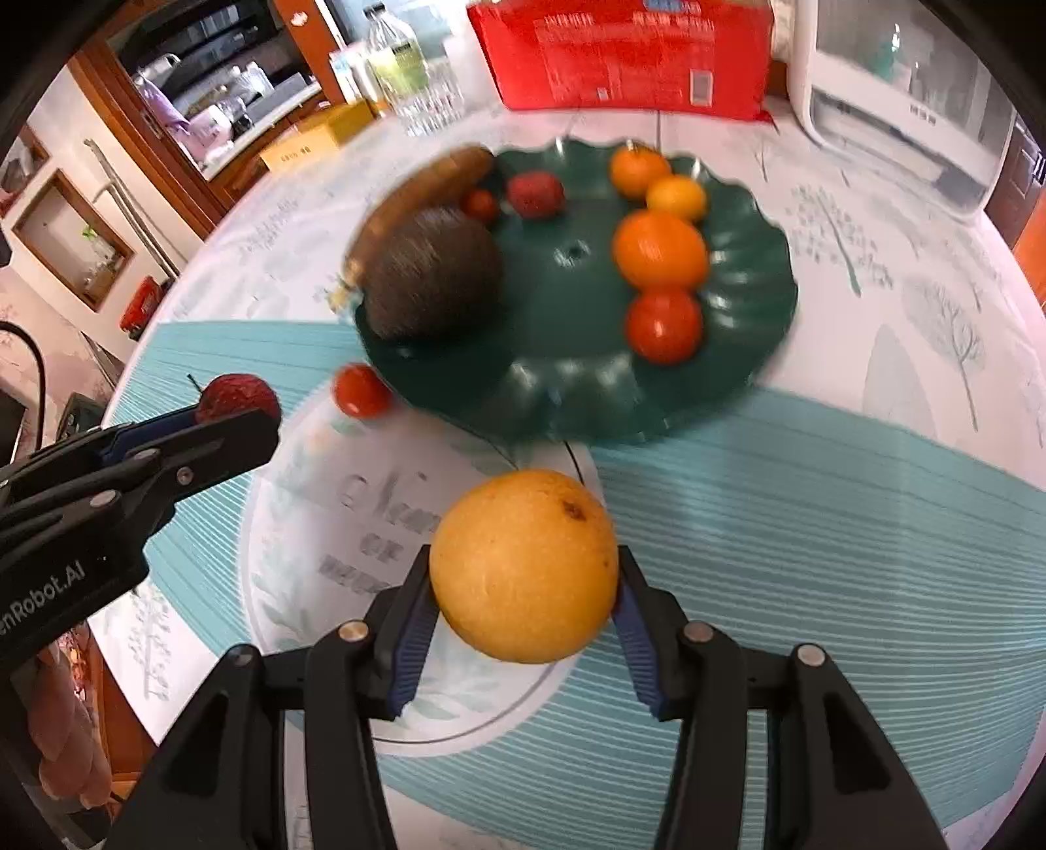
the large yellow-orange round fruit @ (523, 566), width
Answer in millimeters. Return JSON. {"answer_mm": 49}
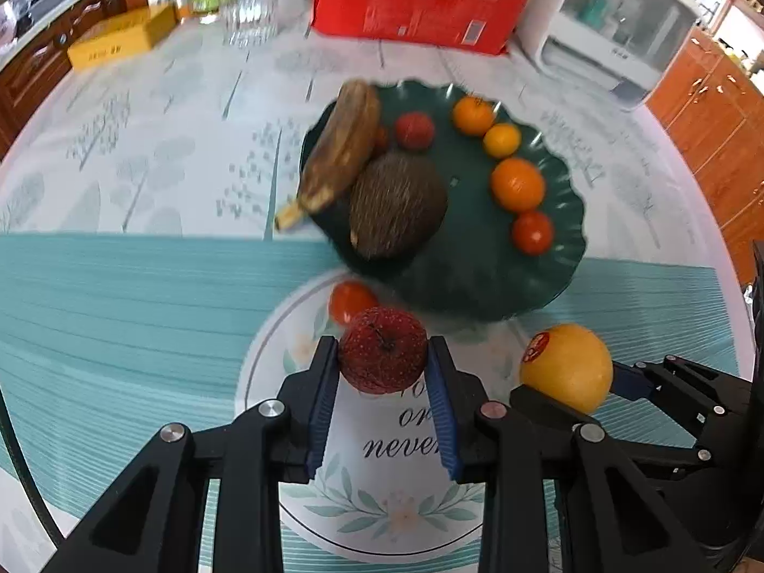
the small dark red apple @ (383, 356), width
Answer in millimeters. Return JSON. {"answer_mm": 31}
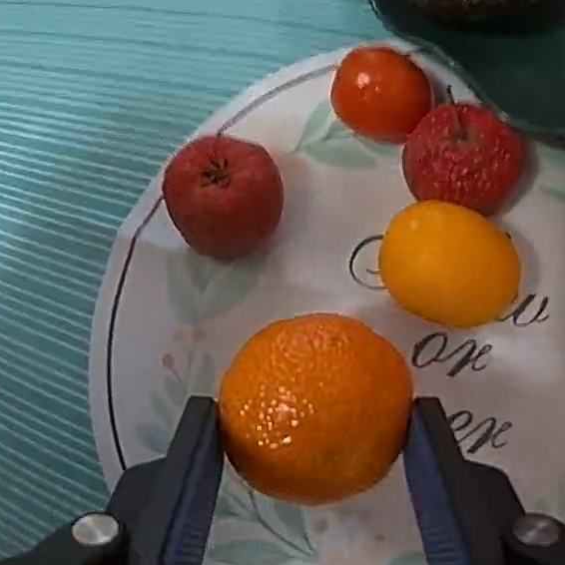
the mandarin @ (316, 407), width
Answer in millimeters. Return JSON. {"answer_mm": 38}
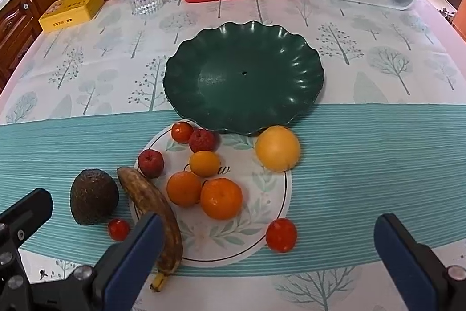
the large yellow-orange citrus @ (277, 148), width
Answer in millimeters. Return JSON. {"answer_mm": 51}
